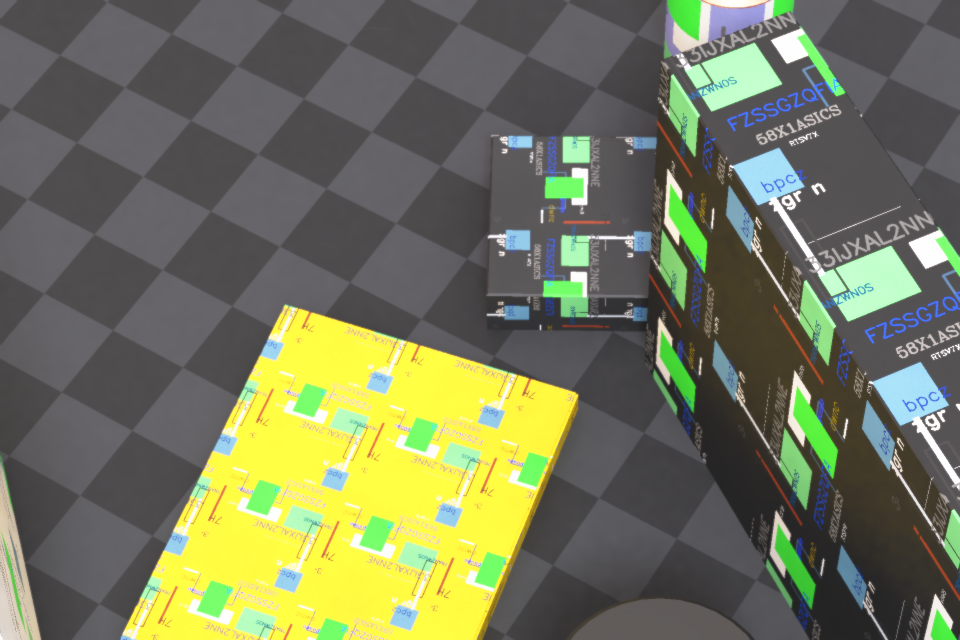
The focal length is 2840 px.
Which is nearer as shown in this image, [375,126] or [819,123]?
[819,123]

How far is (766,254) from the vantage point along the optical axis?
40.01 inches

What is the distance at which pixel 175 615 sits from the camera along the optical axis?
114.1cm

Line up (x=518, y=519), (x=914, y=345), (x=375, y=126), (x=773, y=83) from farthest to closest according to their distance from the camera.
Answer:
(x=375, y=126) → (x=518, y=519) → (x=773, y=83) → (x=914, y=345)

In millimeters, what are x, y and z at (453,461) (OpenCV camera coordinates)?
(-11, 59, 1178)

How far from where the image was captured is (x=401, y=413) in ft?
3.909

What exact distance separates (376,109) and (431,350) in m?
0.142

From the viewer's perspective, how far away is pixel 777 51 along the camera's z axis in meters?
1.046

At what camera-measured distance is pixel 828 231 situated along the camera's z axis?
1.001 metres

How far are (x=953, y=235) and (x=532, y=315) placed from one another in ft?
0.631

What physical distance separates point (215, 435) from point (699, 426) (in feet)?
0.670

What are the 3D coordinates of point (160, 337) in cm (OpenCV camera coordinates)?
(-13.8, 0.8, 123.0)

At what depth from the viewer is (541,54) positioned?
1313 millimetres

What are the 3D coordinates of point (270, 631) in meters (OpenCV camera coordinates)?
(-0.084, 0.125, 1.136)

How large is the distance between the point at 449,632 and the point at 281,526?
0.278 ft

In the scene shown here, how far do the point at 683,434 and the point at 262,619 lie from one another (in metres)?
0.196

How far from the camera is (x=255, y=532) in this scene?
1161mm

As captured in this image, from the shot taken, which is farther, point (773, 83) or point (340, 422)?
point (340, 422)

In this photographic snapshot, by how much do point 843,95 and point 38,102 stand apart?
0.429m

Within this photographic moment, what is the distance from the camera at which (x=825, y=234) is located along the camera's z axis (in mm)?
1000

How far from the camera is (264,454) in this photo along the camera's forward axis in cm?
118.2

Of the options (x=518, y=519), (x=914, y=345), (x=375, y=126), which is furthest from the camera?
(x=375, y=126)
